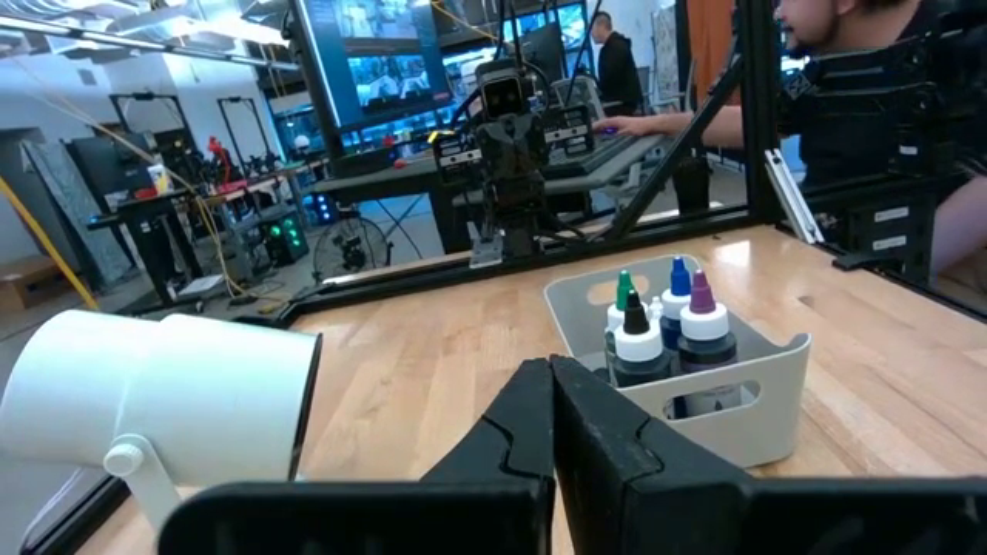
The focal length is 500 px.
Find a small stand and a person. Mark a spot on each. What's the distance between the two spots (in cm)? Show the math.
Small stand: at (148, 481), depth ≈ 27.1 cm
Person: at (842, 167), depth ≈ 79.6 cm
Gap across the image ≈ 80.3 cm
Depth gap = 79.6 - 27.1 = 52.5 cm
Straight-line distance = √(gap across the image² + depth gap²) = √(80.3² + 52.5²) = 95.9 cm
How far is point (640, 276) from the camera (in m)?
0.462
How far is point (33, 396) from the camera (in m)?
0.261
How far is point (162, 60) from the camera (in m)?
4.618
